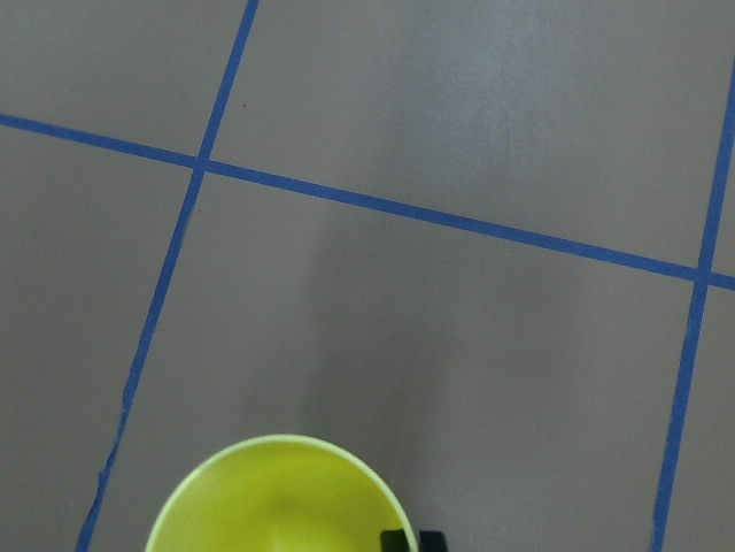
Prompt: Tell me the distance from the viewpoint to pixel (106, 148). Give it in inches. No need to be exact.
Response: 18

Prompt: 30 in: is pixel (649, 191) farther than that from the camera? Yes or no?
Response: No

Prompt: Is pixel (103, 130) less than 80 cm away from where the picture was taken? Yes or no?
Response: Yes

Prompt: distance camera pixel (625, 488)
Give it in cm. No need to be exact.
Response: 33

